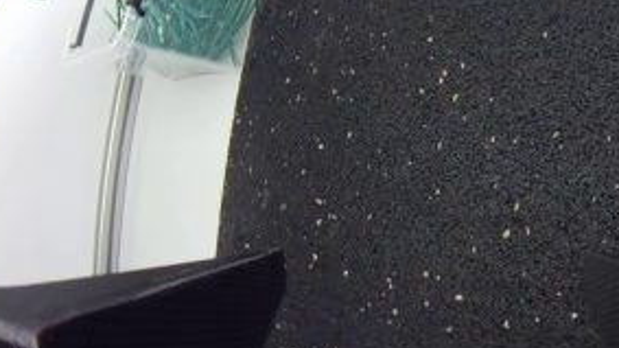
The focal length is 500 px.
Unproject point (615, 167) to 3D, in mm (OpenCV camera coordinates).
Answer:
(187, -2, 264)

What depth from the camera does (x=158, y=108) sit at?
2.534ft

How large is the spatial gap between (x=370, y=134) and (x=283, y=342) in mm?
221

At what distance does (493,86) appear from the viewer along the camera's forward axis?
0.34 meters

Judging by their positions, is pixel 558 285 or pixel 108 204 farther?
pixel 108 204

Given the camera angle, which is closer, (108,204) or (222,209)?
(222,209)

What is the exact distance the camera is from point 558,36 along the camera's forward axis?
0.988 feet

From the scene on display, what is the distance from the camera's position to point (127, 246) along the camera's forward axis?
31.78 inches

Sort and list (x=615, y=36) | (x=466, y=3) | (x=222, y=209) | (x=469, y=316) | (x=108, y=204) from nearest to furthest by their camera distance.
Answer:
(x=615, y=36)
(x=469, y=316)
(x=466, y=3)
(x=222, y=209)
(x=108, y=204)

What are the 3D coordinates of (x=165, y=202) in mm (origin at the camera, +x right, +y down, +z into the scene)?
(-215, 43, 713)

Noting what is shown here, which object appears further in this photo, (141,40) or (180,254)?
(180,254)

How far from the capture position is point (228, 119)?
608 millimetres

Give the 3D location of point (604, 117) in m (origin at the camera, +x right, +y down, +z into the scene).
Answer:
(0.185, -0.035, 0.273)

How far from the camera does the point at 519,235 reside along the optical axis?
31.0cm

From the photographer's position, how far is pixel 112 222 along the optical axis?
2.740ft

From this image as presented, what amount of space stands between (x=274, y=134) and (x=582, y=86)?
0.31 meters

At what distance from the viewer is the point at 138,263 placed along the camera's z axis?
771 mm

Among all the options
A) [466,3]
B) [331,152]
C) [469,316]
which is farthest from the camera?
[331,152]

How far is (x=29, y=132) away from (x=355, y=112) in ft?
2.02

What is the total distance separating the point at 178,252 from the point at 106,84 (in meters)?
0.36

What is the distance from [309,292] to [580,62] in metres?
0.30

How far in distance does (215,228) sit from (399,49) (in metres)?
0.32

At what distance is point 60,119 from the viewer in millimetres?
788
